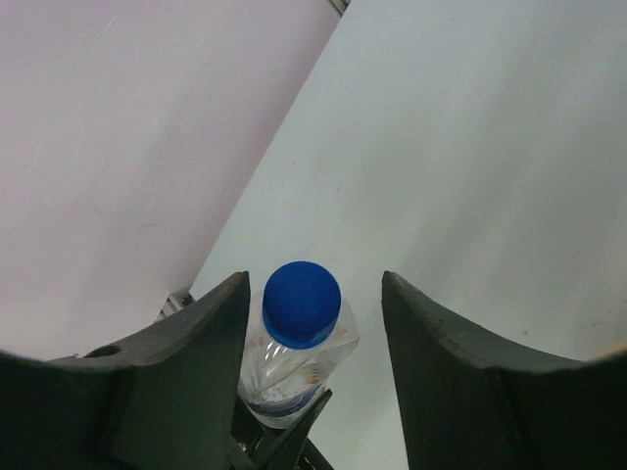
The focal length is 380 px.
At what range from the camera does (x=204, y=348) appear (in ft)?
0.302

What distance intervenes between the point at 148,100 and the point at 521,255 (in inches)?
25.37

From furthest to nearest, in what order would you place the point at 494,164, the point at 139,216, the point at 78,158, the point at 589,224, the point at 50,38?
1. the point at 139,216
2. the point at 78,158
3. the point at 50,38
4. the point at 494,164
5. the point at 589,224

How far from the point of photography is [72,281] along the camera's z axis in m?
0.705

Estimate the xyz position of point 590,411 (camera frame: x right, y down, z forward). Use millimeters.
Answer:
(28, 18, 40)

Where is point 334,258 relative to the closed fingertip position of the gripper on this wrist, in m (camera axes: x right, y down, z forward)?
(0.026, 0.015, 0.420)

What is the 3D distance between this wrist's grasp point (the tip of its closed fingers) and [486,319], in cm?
31.6

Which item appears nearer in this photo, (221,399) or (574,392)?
(574,392)

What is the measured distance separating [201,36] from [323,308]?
711mm

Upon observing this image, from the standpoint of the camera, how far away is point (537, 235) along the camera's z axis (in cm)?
39.8

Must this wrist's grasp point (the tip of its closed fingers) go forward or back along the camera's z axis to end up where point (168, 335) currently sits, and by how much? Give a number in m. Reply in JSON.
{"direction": "back", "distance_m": 0.063}

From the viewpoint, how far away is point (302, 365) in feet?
0.644

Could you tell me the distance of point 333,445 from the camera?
464mm

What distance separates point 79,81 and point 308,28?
0.463 m

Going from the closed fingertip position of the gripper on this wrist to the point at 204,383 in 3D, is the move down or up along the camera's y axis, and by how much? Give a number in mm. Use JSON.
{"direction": "down", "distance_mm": 18}

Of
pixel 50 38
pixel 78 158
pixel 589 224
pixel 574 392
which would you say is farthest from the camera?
pixel 78 158

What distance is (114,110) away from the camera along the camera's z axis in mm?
652

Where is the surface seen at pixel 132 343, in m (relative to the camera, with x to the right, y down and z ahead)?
(-0.040, 0.023, 0.082)

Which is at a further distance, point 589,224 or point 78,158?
point 78,158

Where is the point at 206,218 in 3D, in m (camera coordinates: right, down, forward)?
(-0.241, -0.041, 0.827)

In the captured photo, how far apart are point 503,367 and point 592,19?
55.4 cm

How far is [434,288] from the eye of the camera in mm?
451

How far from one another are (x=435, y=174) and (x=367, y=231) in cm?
12.0

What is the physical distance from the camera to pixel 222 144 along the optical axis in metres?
0.793

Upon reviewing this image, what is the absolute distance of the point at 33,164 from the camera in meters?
0.609

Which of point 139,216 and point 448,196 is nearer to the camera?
point 448,196

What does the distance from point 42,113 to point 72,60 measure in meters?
0.096
